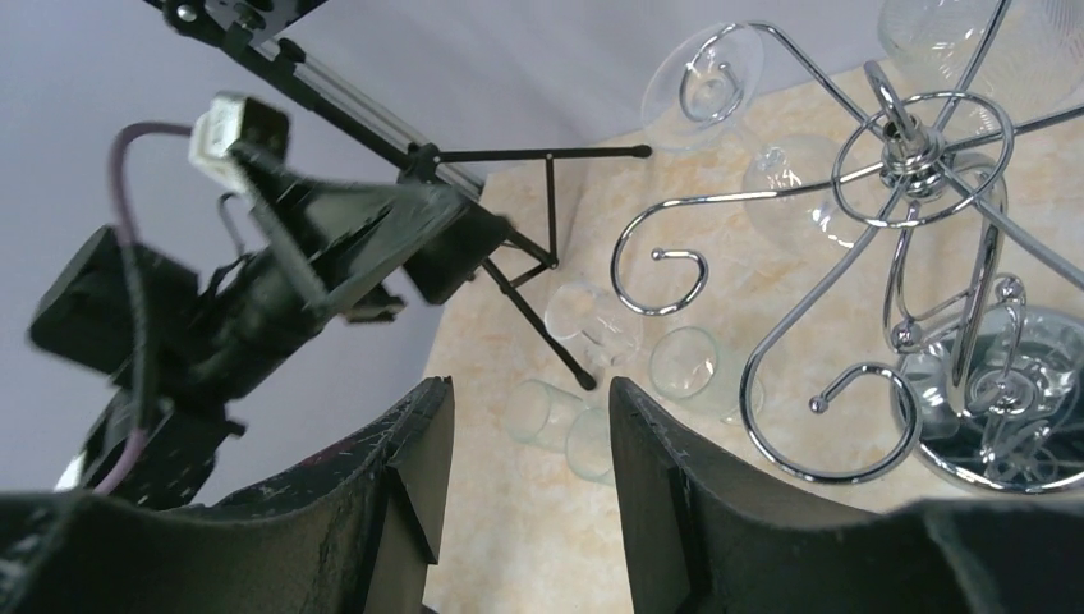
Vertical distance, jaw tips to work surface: 420 mm
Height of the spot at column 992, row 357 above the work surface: 24 mm
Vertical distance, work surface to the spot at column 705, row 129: 329 mm
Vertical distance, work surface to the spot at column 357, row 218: 422 mm
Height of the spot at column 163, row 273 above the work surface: 469 mm
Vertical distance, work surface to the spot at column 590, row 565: 0 mm
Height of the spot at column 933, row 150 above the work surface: 328 mm
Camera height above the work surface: 523 mm
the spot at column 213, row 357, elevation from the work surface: 428 mm
